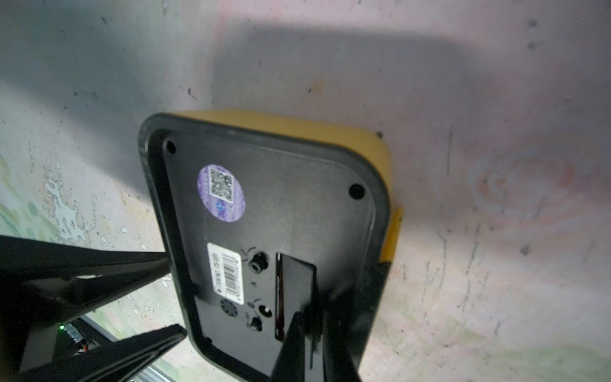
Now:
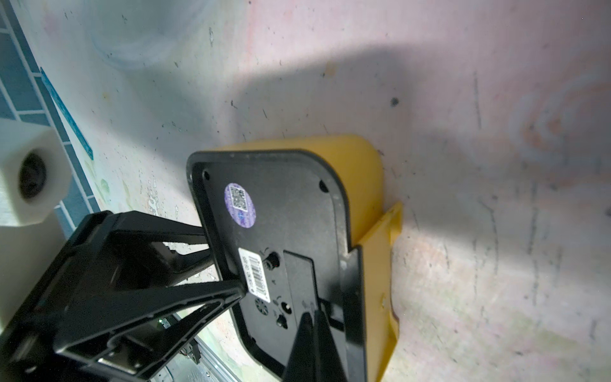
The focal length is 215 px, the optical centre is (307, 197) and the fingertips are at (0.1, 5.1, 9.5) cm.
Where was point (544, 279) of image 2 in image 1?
[473, 293]
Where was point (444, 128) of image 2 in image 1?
[419, 168]
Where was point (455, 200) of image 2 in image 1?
[418, 229]
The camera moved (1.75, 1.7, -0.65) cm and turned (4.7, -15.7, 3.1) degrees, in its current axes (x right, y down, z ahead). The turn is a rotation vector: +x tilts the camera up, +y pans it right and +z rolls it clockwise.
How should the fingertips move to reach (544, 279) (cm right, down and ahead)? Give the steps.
Match in image 1: (473, 293)
Lens distortion: small
Corrected for the turn = (473, 293) rotated by (-4.7, 15.7, -3.1) degrees = (619, 338)
Shift in x = 619 - 544 = 75 px
Pixels from centre = 619 - 307 = 312 px
Depth = (focal length * move right - pixels from centre * move ahead) / shift = (215 * 1.75 - 312 * (-0.65)) / 75 = (376.25 - (-202.8)) / 75 = 579.05 / 75 = 7.7 cm
Right of the camera: about 8.6 cm
Down from the camera: about 2.7 cm
Offset = (right, down, depth) - fingertips = (8.6, 2.7, 7.7) - (0.1, 5.1, 9.5) = (8.5, -2.4, -1.8) cm
If I closed now, would that point be between the fingertips? no
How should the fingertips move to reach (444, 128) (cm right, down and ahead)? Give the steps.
Match in image 1: (419, 168)
Lens distortion: small
Corrected for the turn = (419, 168) rotated by (-4.7, 15.7, -3.1) degrees = (505, 173)
Shift in x = 505 - 444 = 61 px
Pixels from centre = 505 - 307 = 198 px
Depth = (focal length * move right - pixels from centre * move ahead) / shift = (215 * 1.75 - 198 * (-0.65)) / 61 = (376.25 - (-128.7)) / 61 = 504.95 / 61 = 8.3 cm
Right of the camera: about 5.3 cm
Down from the camera: about -2.5 cm
Offset = (right, down, depth) - fingertips = (5.3, -2.5, 8.3) - (0.1, 5.1, 9.5) = (5.2, -7.6, -1.2) cm
If I closed now, would that point be between the fingertips? no
